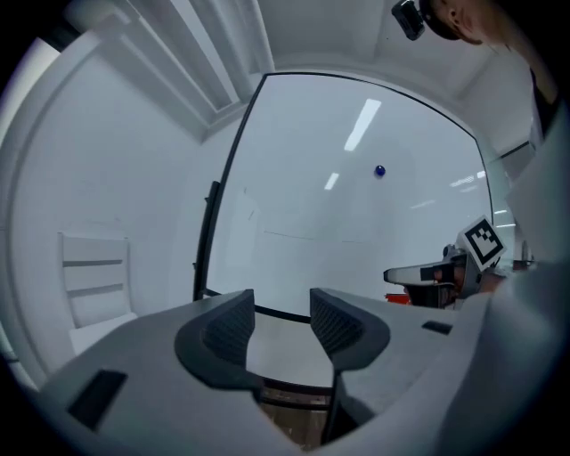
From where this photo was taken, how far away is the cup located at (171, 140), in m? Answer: Not in frame
